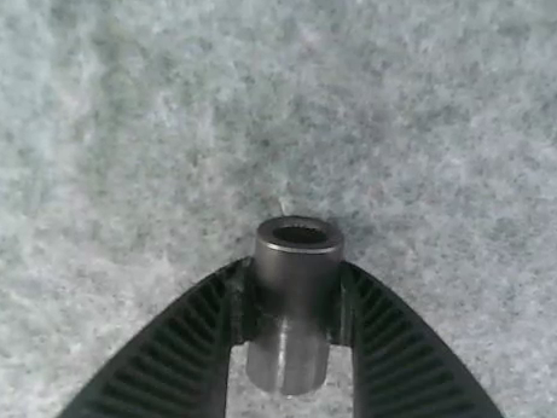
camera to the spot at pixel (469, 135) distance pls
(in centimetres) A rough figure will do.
about 11 cm
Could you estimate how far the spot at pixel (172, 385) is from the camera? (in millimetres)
about 91 mm
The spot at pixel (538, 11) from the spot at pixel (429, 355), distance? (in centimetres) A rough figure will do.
about 7 cm
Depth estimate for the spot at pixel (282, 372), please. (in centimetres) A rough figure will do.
about 12 cm
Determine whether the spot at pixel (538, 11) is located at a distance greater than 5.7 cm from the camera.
yep
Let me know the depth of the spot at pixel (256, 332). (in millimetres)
about 116 mm
